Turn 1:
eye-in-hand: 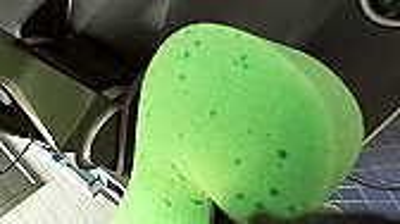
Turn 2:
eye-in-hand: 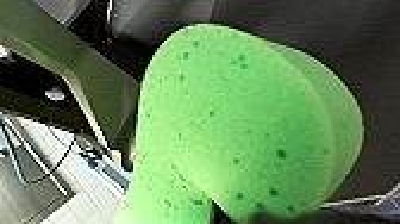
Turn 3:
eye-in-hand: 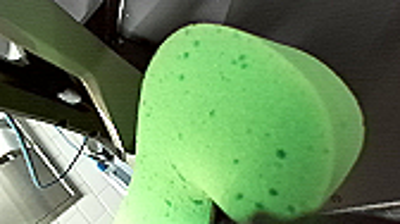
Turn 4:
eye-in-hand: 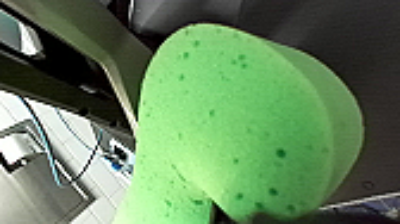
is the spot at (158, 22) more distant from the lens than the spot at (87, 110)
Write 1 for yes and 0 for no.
1
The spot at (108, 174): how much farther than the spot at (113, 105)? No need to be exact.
31 inches behind.
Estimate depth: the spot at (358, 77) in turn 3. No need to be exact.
I'd say 7 inches.
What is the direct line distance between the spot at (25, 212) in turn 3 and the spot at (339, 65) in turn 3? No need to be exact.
~41 inches
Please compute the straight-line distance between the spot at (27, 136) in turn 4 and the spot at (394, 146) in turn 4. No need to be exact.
43 inches
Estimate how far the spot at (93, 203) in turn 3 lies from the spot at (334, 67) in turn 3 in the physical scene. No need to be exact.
The distance is about 40 inches.
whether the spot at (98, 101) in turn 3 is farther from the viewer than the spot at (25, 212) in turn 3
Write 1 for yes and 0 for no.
0
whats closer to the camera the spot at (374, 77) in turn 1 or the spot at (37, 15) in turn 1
The nearer one is the spot at (374, 77) in turn 1.
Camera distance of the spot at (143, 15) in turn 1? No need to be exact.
10 inches or so.
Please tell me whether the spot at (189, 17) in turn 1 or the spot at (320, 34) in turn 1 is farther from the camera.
The spot at (189, 17) in turn 1 is farther.
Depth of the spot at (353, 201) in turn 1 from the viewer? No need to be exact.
Depth: 22 inches.
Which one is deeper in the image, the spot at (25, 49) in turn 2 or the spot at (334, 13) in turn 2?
My answer is the spot at (334, 13) in turn 2.
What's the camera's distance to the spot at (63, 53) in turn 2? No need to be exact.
About 6 inches.
